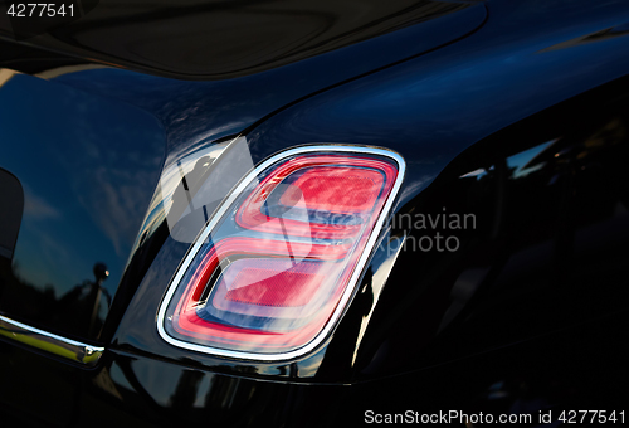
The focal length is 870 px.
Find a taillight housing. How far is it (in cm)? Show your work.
Position in the image: (281, 254)
Endpoints: (188, 348), (384, 151)
Apparent size = √((384 − 188)² + (348 − 151)²) = 278 px
Real size ≈ 35.0 cm
Distance from the camera = focal length × real size / apparent size = 870 × 35.0 / 278 = 109.5 cm
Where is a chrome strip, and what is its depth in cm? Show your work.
Position in the image: (346, 291)
Endpoints: (180, 346), (394, 152)
Apparent size = √((394 − 180)² + (346 − 152)²) = 289 px
Real size ≈ 36.0 cm
Distance from the camera = focal length × real size / apparent size = 870 × 36.0 / 289 = 108.4 cm
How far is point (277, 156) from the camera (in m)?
1.110
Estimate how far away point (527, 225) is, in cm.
110.1
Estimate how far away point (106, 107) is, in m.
1.191
